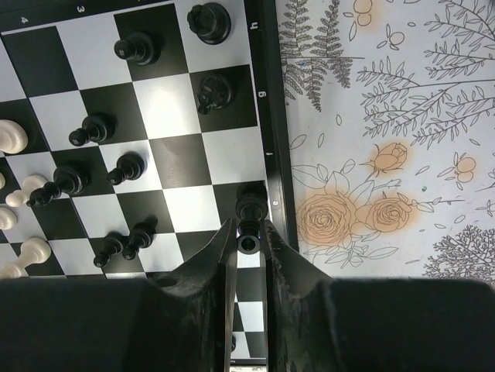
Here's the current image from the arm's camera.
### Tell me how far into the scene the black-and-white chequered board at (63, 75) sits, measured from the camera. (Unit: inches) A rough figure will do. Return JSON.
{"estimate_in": 6}

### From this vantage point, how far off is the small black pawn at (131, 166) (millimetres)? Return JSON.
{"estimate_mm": 173}

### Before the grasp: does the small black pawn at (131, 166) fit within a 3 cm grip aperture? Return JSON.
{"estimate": true}

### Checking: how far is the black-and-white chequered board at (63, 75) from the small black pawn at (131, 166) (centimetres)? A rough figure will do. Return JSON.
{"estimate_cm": 6}

